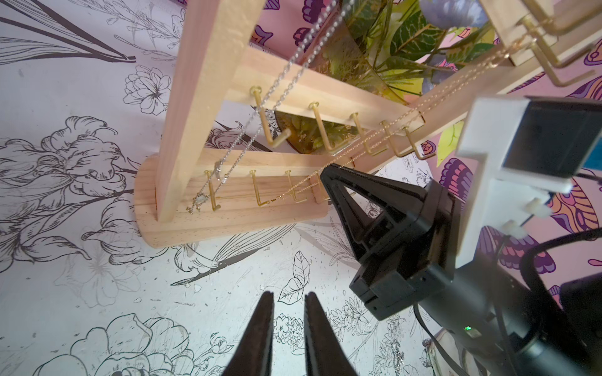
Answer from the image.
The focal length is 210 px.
I need to center on the hook near (256,90). Shift left or right? Answer: left
How far left/right must the TCP travel to sit in line with the flower near (147,85)? A rough figure will do. Answer: left: 172 mm
Tool frame: the flower near (147,85)'s up/down offset from the tool axis? A rough figure will do. Answer: up: 73 mm
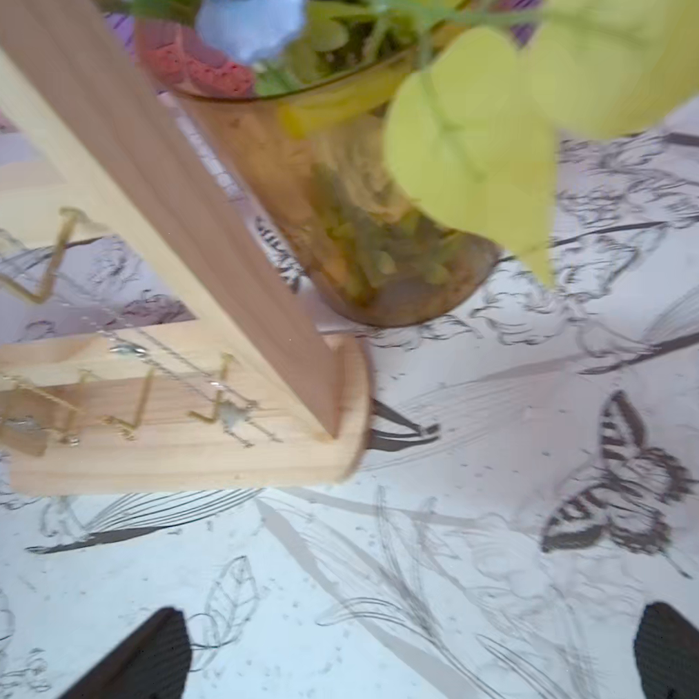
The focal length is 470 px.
I need to center on the light wooden ladder-like stand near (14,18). Shift left or right? Answer: left
Tool frame: the light wooden ladder-like stand's up/down offset from the tool axis? A rough figure will do. Answer: up: 105 mm
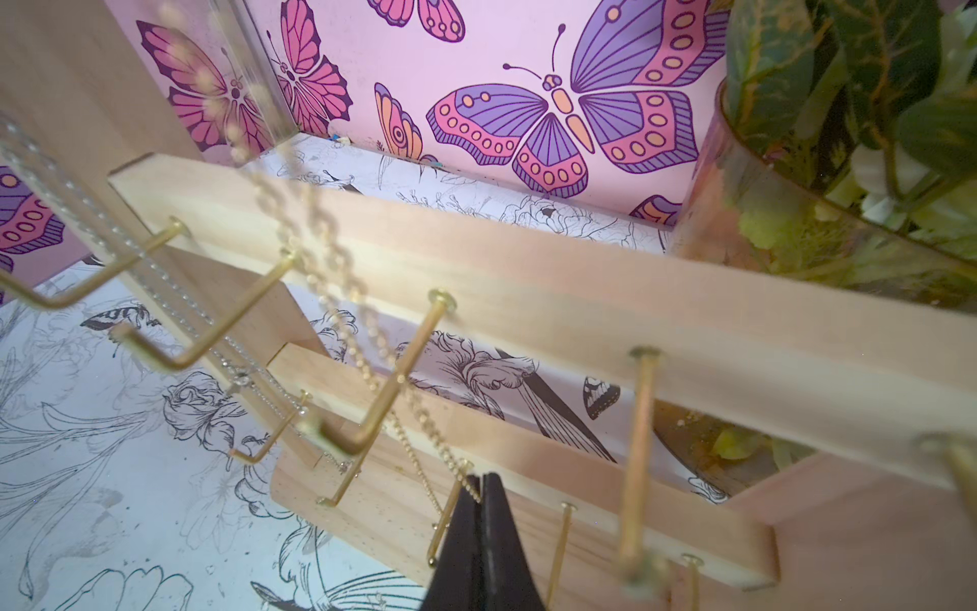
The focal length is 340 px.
I need to center on the hook near (154,243). Shift left or right? Answer: left
Tool frame: the hook near (154,243)'s up/down offset from the tool axis? A rough figure will do. Answer: up: 60 mm
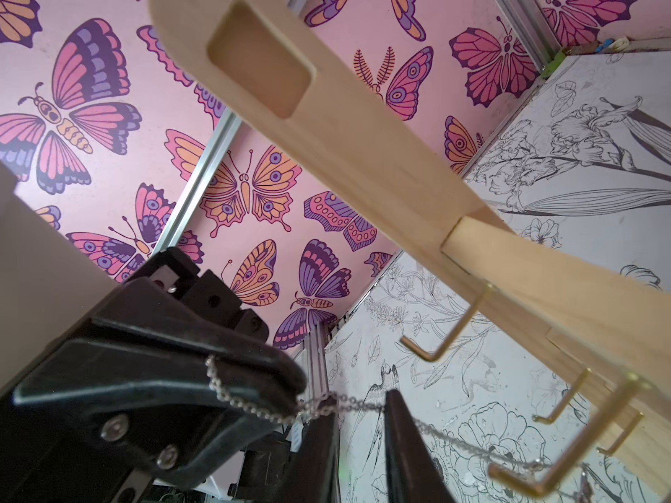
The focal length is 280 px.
I need to center on the gold hook near (471,311). Shift left or right? Answer: right
Tool frame: the gold hook near (471,311)'s up/down offset from the tool axis? A rough figure will do. Answer: up: 31 mm
